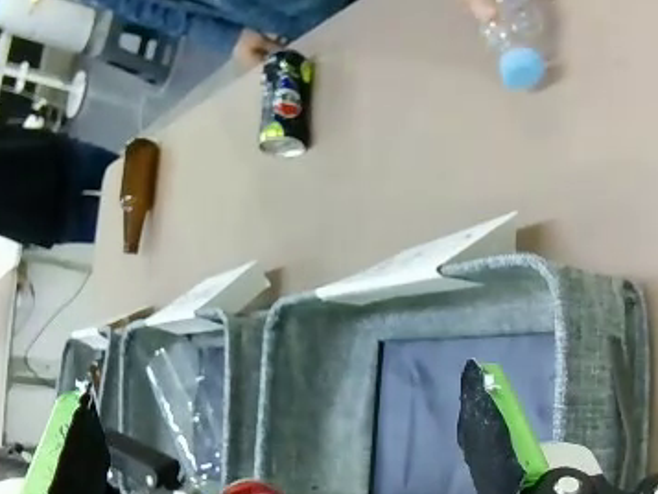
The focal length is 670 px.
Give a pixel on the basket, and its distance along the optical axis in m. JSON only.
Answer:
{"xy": [585, 338], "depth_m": 0.334}

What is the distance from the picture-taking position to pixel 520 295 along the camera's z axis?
0.45m

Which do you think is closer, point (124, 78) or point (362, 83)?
point (362, 83)

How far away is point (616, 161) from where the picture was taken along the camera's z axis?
1.406 ft

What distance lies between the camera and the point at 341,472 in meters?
0.56

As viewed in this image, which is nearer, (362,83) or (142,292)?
(362,83)

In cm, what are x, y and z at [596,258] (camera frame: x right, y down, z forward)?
(18.1, 0.8, 43.0)

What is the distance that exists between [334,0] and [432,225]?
1.506 feet

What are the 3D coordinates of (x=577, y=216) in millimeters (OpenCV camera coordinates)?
(174, -21, 447)

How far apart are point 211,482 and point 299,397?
272 millimetres

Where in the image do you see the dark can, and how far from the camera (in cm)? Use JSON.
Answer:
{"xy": [288, 102], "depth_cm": 71.7}

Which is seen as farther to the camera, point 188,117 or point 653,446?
point 188,117

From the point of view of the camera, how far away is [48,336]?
2.17m

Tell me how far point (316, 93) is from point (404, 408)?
0.37 meters

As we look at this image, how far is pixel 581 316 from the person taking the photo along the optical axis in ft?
1.10

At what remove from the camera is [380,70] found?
2.145 ft

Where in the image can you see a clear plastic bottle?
(509, 11)

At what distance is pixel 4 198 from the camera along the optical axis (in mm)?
1674

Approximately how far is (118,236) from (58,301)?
4.153 feet

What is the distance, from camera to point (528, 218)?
0.48m
